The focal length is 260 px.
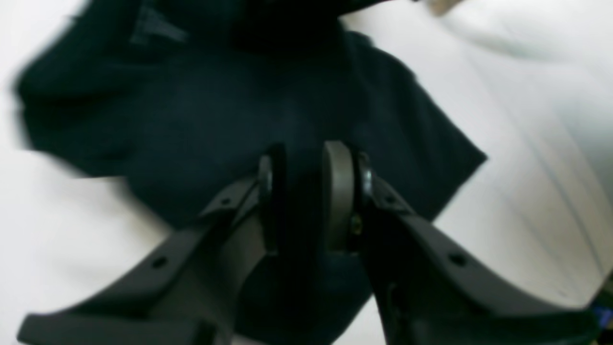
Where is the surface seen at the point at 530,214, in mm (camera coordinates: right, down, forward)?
(138, 25, 162)

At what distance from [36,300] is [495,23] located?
0.428 meters

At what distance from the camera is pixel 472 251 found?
169 millimetres

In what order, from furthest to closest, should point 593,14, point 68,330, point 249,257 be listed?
point 593,14 → point 249,257 → point 68,330

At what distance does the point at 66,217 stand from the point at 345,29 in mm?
271

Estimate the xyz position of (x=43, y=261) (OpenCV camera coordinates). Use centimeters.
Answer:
(-24.0, 7.7, 22.8)

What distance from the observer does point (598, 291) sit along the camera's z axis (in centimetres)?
15.8

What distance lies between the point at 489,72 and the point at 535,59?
27 millimetres

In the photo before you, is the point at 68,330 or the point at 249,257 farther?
the point at 249,257

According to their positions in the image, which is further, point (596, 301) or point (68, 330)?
point (596, 301)

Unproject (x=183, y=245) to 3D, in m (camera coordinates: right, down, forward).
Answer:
(-0.033, 0.018, 0.066)

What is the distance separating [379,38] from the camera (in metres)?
0.170

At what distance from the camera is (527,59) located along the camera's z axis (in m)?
0.158

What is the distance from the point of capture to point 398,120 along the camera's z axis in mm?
161

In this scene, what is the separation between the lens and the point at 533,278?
0.537 feet

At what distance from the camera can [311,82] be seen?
6.40 inches

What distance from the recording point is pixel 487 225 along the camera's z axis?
16.7 centimetres

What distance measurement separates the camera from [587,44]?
0.501ft

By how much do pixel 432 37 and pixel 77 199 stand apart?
0.987 ft

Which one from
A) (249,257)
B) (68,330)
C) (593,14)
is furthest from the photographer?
(593,14)

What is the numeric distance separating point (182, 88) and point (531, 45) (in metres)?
0.217

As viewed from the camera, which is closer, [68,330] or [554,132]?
[68,330]

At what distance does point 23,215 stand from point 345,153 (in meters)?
0.307
